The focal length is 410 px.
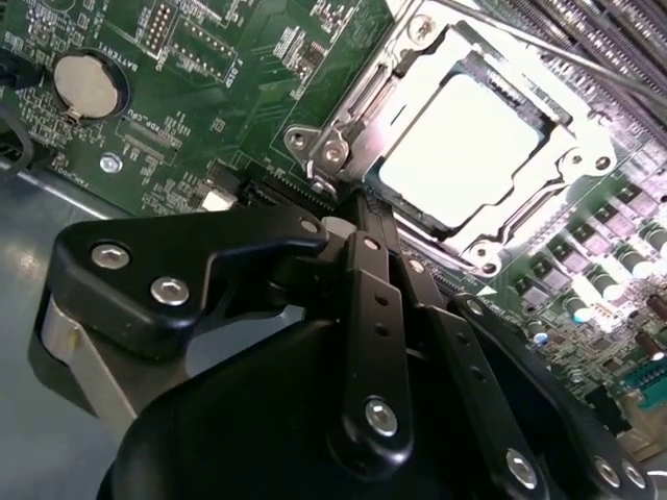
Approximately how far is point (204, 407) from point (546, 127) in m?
0.135

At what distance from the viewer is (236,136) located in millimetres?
147

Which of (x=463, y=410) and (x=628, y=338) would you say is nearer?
(x=463, y=410)

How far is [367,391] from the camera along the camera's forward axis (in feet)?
0.221

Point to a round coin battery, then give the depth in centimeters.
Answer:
(87, 84), 13.2 centimeters

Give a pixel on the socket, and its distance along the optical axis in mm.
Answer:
(339, 129), 139 mm

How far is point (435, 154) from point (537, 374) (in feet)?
0.247

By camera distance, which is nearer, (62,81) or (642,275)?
(62,81)

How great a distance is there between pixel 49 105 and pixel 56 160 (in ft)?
0.067

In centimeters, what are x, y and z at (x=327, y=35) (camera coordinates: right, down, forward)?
(-0.1, -6.6, 12.9)

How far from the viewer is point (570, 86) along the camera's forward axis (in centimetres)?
13.4

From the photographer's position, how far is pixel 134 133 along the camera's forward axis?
0.147m

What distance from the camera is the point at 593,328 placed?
18.9 centimetres

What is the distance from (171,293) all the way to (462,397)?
56 mm

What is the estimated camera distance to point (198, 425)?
58mm

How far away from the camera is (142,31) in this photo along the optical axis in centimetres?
12.9

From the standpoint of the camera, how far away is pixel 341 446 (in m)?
0.060

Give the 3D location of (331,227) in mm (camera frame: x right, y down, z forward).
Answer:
(0, -6, 130)
